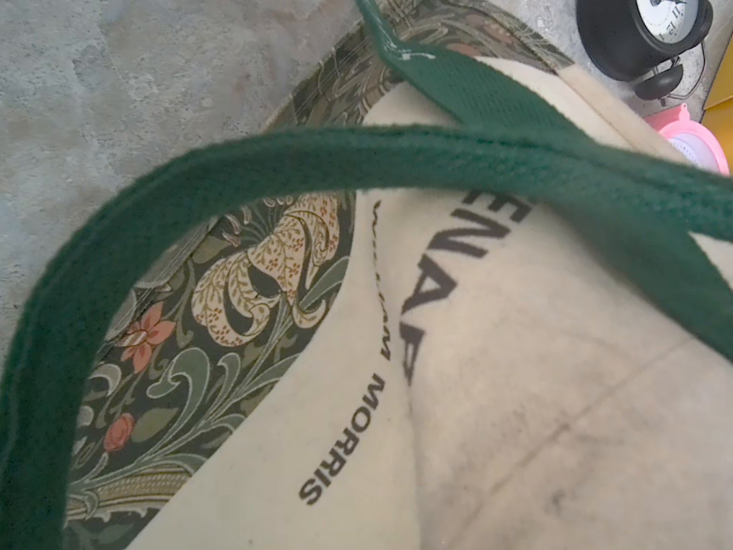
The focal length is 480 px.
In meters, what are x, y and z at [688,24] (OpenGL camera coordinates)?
(0.252, 0.185, -0.343)

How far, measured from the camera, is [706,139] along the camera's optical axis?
0.369 meters

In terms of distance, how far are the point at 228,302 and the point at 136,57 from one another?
0.157 m

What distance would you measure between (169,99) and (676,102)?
0.397 meters

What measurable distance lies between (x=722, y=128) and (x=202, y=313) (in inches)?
18.18

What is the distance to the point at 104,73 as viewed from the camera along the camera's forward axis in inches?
11.02

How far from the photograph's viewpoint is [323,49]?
30.7cm

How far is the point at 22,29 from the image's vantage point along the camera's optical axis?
0.271m

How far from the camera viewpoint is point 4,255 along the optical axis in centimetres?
27.3

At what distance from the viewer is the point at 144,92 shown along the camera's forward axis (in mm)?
285

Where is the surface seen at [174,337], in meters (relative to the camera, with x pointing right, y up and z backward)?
(-0.072, -0.023, -0.206)

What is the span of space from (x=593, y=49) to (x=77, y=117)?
0.337m

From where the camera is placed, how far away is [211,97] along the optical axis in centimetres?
29.3

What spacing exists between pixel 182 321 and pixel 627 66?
35.5cm

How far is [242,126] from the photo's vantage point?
0.298m

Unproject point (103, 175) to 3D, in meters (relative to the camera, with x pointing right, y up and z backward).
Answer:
(-0.130, 0.047, -0.281)

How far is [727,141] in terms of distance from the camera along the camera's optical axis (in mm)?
399
